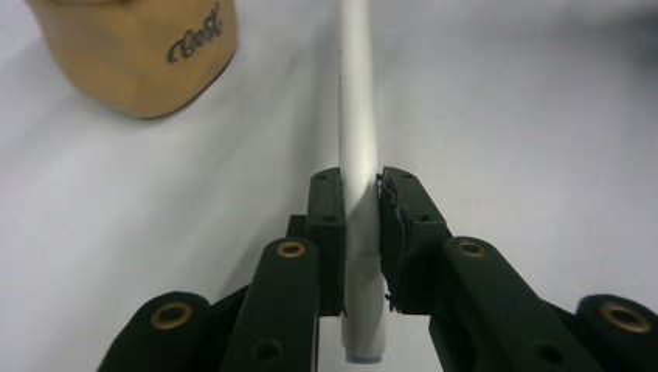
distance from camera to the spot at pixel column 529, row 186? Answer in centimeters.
16.0 centimeters
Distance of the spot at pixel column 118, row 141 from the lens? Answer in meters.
0.155 meters
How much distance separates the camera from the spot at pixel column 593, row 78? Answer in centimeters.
19.2 centimeters
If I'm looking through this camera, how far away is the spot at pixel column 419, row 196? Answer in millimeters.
86 millimeters
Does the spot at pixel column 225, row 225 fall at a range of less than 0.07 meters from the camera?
nope
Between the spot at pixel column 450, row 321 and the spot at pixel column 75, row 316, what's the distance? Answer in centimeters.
13.3 centimeters
